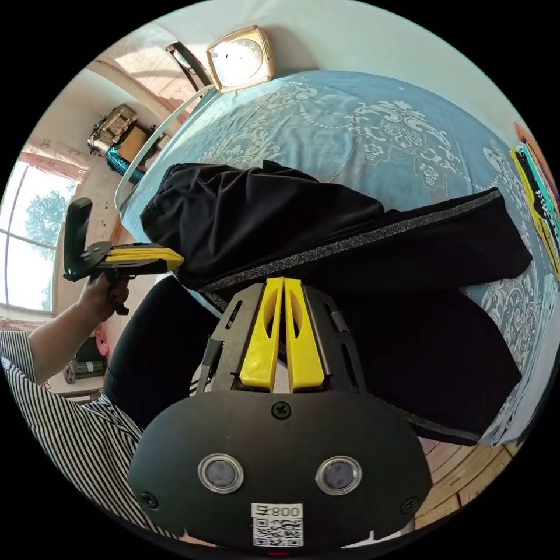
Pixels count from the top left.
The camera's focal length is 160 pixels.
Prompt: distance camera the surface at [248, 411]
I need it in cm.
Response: roughly 4.4 centimetres

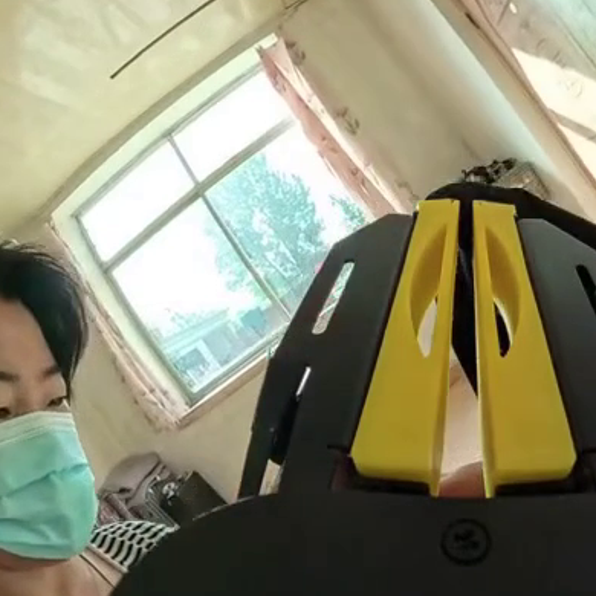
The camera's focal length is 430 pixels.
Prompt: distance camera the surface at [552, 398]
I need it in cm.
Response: roughly 6.2 centimetres

